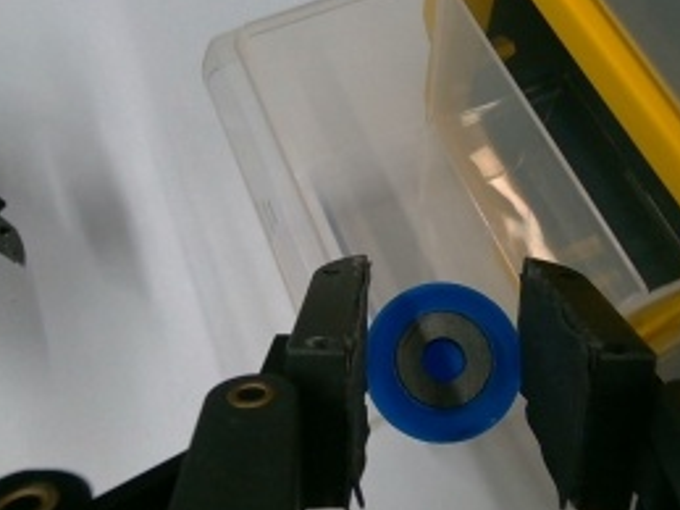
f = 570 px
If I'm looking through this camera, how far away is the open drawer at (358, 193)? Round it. The camera is 26 cm from the open drawer at (358, 193).
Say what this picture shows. A black gripper is holding a round blue object with a grey ring in it, in front of a clear plastic drawer on a pale surface.
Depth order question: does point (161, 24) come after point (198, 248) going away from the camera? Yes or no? yes
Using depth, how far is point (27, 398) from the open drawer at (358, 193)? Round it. Just about 16 cm.
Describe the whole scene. Two black gripper fingers hold a blue disc-like object with a grey ring in its middle. Behind it, a clear plastic drawer or box sits next to a yellow and dark frame. The surface underneath is pale, with soft shadows and part of a dark object at the left edge.
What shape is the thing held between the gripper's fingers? It is round, with a circular hole or recess at its centre.
